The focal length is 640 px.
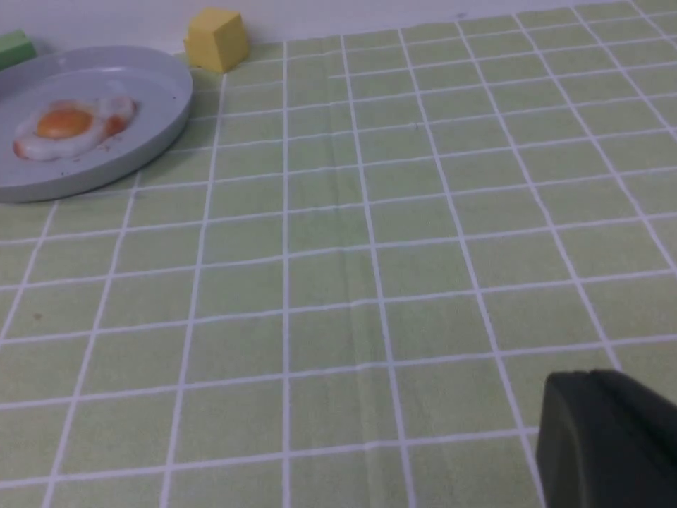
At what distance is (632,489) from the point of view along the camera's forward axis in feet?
0.270

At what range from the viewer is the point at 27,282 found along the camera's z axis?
1.145ft

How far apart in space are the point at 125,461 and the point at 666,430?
0.226 metres

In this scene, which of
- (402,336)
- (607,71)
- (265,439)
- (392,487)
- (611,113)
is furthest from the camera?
(607,71)

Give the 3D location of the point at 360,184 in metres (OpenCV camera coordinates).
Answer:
(0.013, -0.042, 0.387)

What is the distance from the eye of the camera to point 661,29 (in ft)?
1.623

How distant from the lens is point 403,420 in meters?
0.266

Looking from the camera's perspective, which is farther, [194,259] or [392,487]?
[194,259]

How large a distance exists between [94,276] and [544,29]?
38.7cm

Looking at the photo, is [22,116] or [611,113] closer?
[611,113]

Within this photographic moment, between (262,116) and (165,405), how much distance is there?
243 millimetres

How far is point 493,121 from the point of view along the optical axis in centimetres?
42.4

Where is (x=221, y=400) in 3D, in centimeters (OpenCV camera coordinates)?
(-5.2, 6.5, 28.1)

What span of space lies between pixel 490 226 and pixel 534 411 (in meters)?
0.117

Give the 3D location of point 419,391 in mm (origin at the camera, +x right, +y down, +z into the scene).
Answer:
(35, 59, 275)

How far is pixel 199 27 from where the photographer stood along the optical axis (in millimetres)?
495

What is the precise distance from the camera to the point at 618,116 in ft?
1.363

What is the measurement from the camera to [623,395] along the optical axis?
0.098 m

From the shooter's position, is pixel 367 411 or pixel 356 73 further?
pixel 356 73

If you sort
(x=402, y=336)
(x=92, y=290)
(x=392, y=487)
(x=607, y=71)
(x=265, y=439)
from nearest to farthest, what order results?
(x=392, y=487) → (x=265, y=439) → (x=402, y=336) → (x=92, y=290) → (x=607, y=71)

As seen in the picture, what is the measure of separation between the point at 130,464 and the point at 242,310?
0.090 metres

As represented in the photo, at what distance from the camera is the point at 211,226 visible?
37.1cm

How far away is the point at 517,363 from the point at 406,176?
0.148m
